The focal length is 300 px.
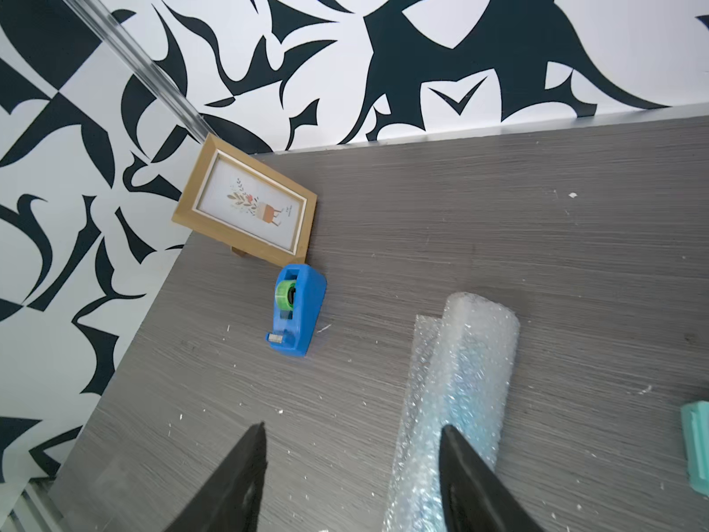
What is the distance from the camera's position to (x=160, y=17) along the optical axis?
52.6 cm

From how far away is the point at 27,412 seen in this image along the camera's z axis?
54.8 cm

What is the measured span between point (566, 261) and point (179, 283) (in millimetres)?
695

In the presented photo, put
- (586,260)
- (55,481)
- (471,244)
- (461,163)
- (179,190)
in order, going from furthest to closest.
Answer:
(179,190)
(55,481)
(461,163)
(471,244)
(586,260)

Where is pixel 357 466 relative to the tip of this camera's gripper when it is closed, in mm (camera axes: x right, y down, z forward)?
(1, 158, 237)

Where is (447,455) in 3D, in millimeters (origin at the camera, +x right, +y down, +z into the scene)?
(26, 50, 83)

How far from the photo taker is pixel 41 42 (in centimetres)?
51.3

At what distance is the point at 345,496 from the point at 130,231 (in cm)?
65.2

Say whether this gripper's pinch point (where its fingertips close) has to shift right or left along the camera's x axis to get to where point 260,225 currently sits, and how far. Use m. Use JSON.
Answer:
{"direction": "left", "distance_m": 0.145}

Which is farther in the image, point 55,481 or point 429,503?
point 55,481

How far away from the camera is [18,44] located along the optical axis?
492 mm

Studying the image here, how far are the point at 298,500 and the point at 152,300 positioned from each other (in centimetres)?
56.8

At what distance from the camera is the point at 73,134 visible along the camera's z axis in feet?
1.837

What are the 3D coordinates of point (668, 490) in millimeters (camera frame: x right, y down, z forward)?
(247, 164, 228)

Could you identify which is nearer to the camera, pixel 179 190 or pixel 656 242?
pixel 656 242

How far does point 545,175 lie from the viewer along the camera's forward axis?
15.44 inches

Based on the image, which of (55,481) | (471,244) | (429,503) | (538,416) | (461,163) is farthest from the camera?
(55,481)

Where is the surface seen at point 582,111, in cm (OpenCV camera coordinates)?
(31.6, -19.9, 40.6)

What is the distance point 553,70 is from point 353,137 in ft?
1.095

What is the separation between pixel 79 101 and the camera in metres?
0.562

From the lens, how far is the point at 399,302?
39.8cm

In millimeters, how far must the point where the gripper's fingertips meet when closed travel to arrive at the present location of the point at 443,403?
197

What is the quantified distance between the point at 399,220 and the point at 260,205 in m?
0.215

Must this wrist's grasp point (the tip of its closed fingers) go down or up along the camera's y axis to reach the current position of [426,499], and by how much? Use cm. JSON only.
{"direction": "down", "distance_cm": 12.8}

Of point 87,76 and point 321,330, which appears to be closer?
point 321,330

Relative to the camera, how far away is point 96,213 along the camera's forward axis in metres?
0.602

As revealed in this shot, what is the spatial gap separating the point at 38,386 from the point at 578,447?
83.8 cm
